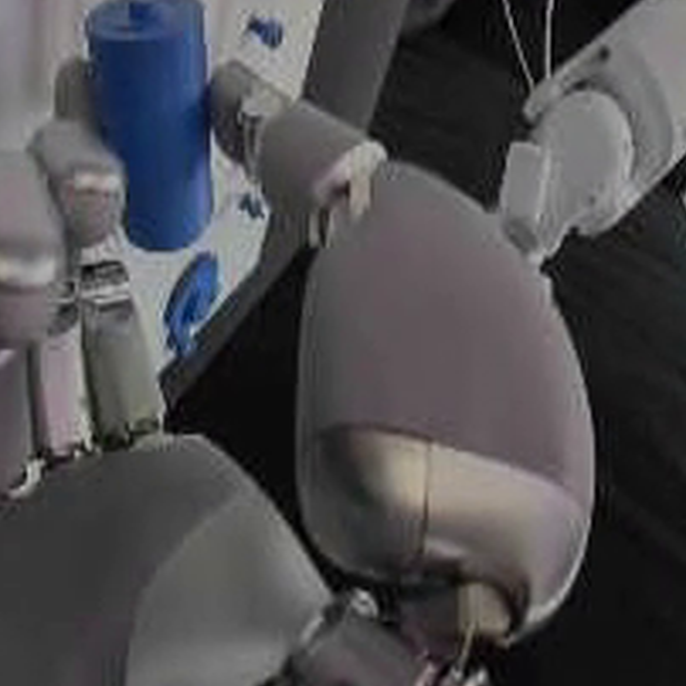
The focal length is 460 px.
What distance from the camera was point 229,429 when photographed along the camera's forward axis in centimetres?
55.5

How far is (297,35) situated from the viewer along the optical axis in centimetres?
31.3

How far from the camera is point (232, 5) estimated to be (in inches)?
8.20

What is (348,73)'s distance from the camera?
510 millimetres

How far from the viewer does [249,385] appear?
599 mm

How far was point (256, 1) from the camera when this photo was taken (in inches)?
8.97

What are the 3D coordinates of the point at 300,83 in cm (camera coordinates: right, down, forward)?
(-3.0, -17.8, 37.2)

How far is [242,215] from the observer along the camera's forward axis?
0.398 meters

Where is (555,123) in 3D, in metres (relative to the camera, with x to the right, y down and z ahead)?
(0.183, -0.128, 0.356)

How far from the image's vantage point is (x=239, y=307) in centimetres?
56.6

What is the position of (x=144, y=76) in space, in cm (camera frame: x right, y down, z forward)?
(-4.4, -4.9, 9.0)

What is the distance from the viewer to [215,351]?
567 mm
